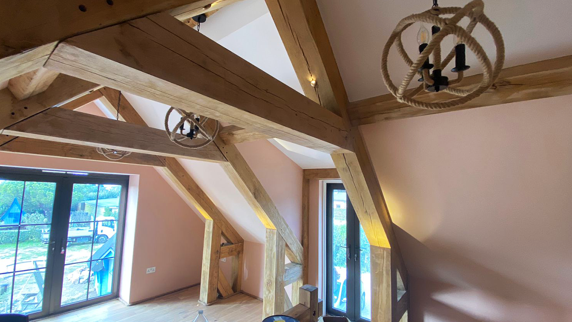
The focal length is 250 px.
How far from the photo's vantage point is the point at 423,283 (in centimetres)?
301

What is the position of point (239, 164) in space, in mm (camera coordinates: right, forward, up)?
(-543, 2992, -39)

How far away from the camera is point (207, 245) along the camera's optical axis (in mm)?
4484

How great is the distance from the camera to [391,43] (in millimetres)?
796

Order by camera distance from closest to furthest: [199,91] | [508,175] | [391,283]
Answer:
[199,91], [508,175], [391,283]

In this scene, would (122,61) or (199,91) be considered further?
(199,91)

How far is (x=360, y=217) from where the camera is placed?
7.75ft

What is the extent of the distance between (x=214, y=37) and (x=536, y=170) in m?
2.45

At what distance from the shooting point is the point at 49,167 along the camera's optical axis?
355 centimetres

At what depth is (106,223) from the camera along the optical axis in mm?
4328

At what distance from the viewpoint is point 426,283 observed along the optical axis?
2.99m

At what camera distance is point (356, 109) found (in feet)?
6.28

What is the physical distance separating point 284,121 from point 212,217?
3.56 meters

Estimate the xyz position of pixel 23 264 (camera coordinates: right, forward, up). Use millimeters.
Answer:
(-3692, 3582, -1455)

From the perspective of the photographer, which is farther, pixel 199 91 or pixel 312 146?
pixel 312 146

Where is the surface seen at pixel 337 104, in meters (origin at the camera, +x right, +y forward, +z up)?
(0.37, 1.84, 0.40)

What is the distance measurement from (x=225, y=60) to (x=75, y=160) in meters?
4.00

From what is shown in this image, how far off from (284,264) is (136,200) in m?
2.81

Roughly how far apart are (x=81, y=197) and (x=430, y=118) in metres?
4.92

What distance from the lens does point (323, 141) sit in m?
1.61

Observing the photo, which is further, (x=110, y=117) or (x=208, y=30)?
(x=110, y=117)

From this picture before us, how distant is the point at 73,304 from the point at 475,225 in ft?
17.8

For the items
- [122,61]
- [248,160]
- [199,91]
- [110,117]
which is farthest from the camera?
[110,117]
